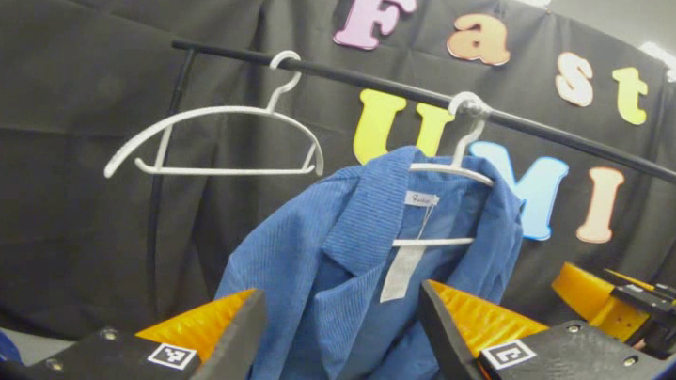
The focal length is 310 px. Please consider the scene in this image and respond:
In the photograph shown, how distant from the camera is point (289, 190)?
1.005 m

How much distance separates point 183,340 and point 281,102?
3.453ft

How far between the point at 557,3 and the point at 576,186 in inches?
107.71

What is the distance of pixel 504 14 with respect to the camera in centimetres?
84.6

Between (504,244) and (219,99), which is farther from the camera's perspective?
(219,99)

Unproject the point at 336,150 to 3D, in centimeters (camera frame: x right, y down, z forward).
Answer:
(-0.7, -15.7, 103.5)

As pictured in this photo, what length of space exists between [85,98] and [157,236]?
573mm

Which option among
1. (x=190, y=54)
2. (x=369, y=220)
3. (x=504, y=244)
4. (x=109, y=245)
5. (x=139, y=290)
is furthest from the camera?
(x=139, y=290)

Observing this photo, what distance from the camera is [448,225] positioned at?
0.367 meters

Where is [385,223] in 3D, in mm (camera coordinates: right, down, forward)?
(40, 33, 252)

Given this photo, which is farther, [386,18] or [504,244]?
[386,18]

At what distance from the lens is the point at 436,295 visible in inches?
5.42

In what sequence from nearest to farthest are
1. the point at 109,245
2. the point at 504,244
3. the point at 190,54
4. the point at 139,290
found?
1. the point at 504,244
2. the point at 190,54
3. the point at 109,245
4. the point at 139,290

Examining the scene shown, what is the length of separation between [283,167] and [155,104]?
19.83 inches

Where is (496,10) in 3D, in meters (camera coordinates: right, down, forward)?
(0.644, -0.763, 0.854)

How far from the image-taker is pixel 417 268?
37.1 centimetres

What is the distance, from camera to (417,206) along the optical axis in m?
0.330

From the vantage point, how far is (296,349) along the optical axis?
0.284 m

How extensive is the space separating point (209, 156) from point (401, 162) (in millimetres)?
944

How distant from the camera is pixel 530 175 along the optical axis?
83.6 centimetres

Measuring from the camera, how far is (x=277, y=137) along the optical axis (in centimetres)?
103.5

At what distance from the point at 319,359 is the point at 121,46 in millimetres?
949

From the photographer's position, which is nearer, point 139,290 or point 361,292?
point 361,292
